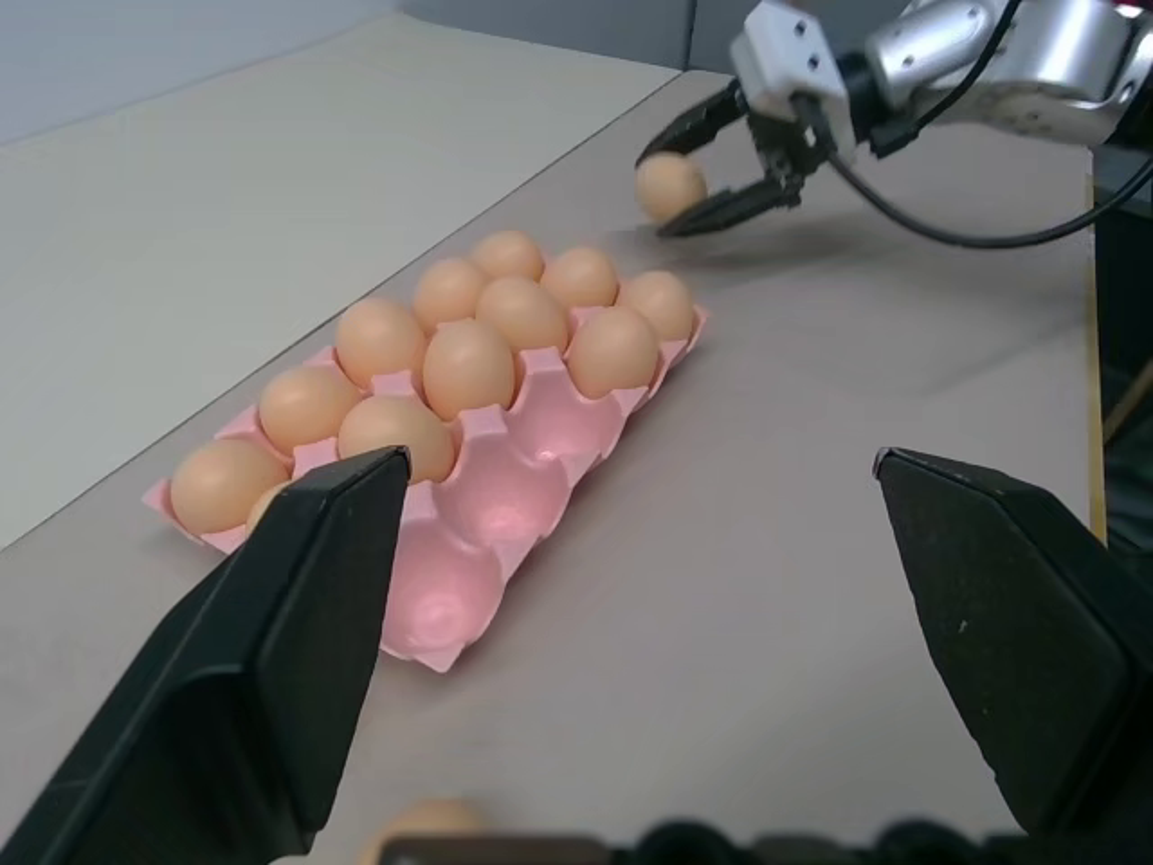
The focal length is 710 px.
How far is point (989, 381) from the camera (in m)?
0.352
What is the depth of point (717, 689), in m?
0.230
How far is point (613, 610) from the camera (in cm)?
25.2
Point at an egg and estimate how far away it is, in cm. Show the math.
Position in the image: (222, 478)
Endpoints: (180, 523), (260, 447)
Size in the image = √((260 − 180)² + (523 − 447)²) = 110 px
True size ≈ 3.6 cm
Depth = focal length × true size ÷ size in the image = 710 × 3.6 ÷ 110 = 23.2 cm
